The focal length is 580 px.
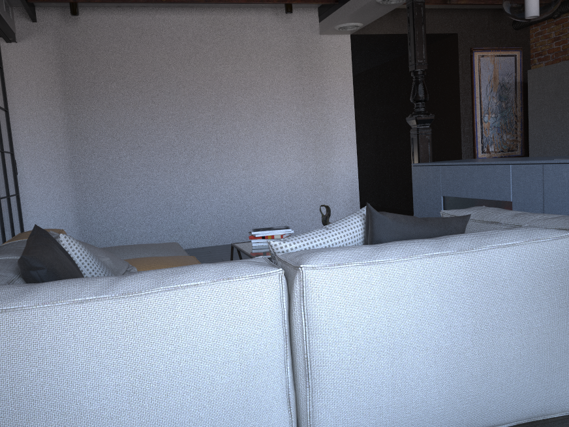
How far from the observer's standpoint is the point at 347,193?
7.30 meters

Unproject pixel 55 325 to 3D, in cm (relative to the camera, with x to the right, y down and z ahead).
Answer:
(-60, 29, 152)

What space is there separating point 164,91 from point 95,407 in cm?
549

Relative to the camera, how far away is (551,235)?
6.46 ft

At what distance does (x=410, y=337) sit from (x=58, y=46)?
5.73 meters

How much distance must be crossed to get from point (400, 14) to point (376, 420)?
6.49 metres

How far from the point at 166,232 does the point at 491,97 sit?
4579 mm

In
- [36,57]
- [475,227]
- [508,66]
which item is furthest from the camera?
[508,66]

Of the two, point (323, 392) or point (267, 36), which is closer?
point (323, 392)

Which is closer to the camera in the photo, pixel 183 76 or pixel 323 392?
pixel 323 392

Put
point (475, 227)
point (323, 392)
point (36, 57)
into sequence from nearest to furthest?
point (323, 392) < point (475, 227) < point (36, 57)

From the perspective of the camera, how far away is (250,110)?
6.88 metres

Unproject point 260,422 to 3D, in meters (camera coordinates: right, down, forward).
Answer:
(-0.07, 0.61, 1.67)

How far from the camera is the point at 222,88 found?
678 cm

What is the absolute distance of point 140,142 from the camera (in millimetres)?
6564

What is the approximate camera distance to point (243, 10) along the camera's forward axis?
6779 millimetres

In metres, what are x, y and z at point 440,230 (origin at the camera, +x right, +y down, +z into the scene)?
(0.58, 0.06, 2.17)

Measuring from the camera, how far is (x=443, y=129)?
8098 millimetres

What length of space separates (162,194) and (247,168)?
1047 millimetres

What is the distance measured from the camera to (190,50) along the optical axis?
6650 mm

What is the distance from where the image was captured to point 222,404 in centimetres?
162

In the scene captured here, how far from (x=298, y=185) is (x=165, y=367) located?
5620 millimetres

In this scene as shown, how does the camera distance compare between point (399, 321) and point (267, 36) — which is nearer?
point (399, 321)
